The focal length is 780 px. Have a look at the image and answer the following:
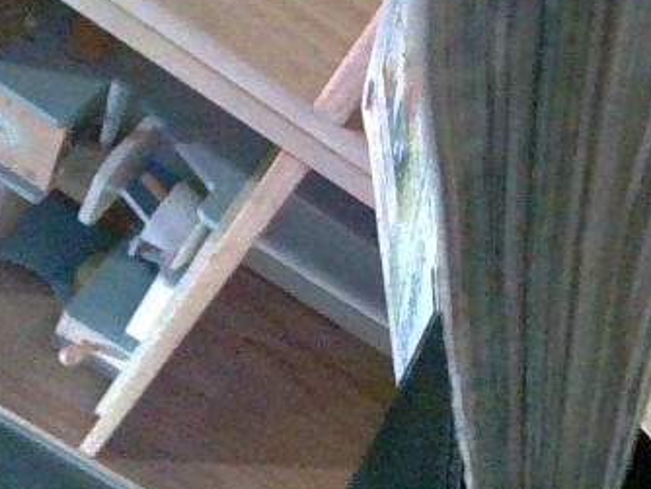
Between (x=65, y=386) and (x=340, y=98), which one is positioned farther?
(x=65, y=386)

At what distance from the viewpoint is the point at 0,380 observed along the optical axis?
86.8 centimetres

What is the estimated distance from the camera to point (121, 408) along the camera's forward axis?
2.447 ft

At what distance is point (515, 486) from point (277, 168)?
356 mm

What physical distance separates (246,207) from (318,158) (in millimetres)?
72

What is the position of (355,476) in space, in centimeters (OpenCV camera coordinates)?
(0.3, 2.1, 7.2)

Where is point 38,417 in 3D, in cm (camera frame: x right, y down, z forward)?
(-29.5, 17.7, 86.6)

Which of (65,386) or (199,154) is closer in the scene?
(199,154)

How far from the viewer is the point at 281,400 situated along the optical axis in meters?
0.976

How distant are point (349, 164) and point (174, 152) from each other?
0.881 ft

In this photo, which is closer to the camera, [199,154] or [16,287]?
[199,154]

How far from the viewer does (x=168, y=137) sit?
2.007 ft

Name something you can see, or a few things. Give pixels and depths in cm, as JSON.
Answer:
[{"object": "paperback", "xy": [579, 82], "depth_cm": 5.4}]

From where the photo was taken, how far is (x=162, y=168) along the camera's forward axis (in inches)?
24.96

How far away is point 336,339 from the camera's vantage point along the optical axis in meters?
1.040

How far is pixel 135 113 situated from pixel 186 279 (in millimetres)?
131

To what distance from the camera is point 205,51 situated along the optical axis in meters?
0.377

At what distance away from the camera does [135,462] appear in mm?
885
